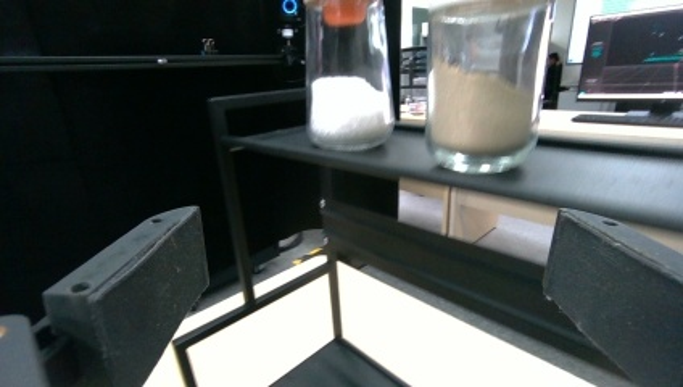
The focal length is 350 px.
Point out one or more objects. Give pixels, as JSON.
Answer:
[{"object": "top shelf", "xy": [595, 183]}, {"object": "white jar", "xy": [347, 76]}]

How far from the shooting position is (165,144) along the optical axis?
121.0cm

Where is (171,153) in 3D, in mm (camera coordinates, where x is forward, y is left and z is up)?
(1229, 593, 145)

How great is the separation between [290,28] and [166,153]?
75.1cm

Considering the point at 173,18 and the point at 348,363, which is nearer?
the point at 348,363

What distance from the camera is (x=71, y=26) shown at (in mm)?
1029

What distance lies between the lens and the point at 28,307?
1.070m

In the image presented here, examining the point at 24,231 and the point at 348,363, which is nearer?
the point at 348,363

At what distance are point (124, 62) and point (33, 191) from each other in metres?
0.470

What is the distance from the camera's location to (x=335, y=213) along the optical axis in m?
0.417

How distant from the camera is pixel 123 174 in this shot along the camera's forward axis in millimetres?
1143

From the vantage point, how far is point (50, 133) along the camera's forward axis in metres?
1.007

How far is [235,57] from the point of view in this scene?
4.389ft

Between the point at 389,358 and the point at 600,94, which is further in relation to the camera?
the point at 600,94

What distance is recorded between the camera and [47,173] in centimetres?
101.9

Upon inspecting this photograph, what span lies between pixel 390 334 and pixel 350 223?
0.208m

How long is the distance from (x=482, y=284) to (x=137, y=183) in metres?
1.199

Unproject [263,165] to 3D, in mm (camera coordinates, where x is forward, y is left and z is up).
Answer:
(1437, 313, 122)
